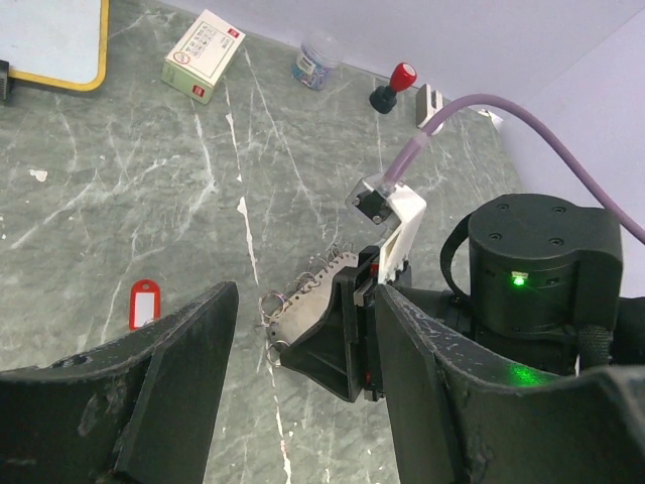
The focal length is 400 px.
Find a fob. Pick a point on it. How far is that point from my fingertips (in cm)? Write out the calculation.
Where the fingertips would meet: pixel (324, 294), depth: about 14.9 cm
Fob: pixel (144, 304), depth: about 31.9 cm
Ahead = object depth - fingertip depth = 31.9 - 14.9 = 17.0 cm
Right of the fingertips: about -14.5 cm
Down from the fingertips: about 2.9 cm
Total distance = sqrt(ahead^2 + right^2 + down^2) = sqrt(17.0^2 + (-14.5)^2 + 2.9^2) = 22.5 cm
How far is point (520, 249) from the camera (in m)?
0.187
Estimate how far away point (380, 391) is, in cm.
27.6
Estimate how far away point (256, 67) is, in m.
0.529
